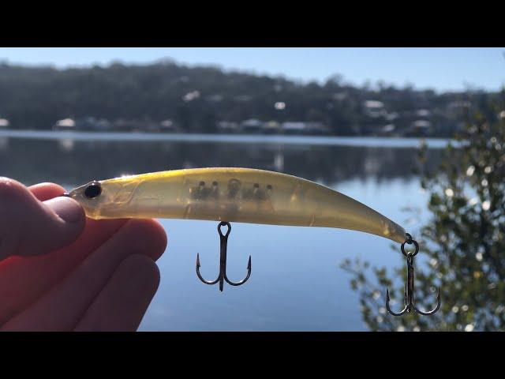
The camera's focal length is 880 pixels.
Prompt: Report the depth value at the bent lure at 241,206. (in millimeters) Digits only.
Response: 258

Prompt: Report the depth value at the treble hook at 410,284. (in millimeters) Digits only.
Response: 274

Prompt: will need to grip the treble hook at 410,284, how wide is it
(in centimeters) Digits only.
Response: 1.6

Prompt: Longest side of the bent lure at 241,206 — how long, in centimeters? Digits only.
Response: 10.3

